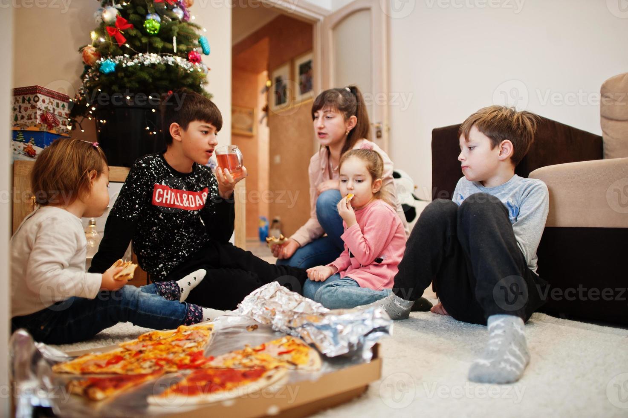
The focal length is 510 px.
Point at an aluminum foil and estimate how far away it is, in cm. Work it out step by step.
Position in the image: (318, 320)
Edges: (242, 300), (389, 334)
Size in the image = sqrt((389 - 242)^2 + (334 - 300)^2) = 151 px
Physical size ≈ 31.1 cm
Depth = focal length * physical size / size in the image = 510 * 31.1 / 151 = 105.0 cm
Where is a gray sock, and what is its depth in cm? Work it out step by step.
Position in the image: (502, 352)
Edges: (490, 383), (516, 316)
Size in the image = sqrt((516 - 490)^2 + (383 - 316)^2) = 72 px
Physical size ≈ 14.7 cm
Depth = focal length * physical size / size in the image = 510 * 14.7 / 72 = 104.1 cm
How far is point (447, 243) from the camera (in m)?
1.378
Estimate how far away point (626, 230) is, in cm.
142.7
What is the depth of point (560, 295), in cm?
156.2
